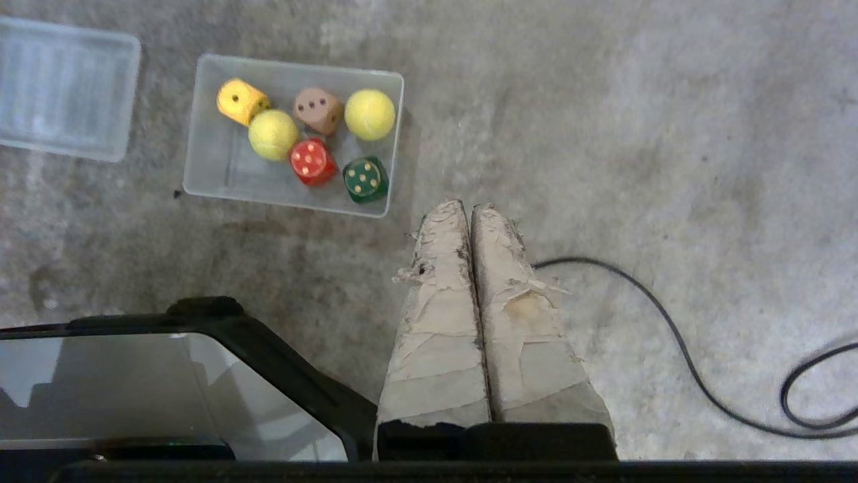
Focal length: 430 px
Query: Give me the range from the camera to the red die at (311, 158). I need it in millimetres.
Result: 560 mm
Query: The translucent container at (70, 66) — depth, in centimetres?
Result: 63.5 cm
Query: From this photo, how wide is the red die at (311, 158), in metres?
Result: 0.052 m
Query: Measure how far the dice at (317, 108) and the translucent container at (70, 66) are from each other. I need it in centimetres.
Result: 40.5 cm
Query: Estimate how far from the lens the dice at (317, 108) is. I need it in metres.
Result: 0.560 m
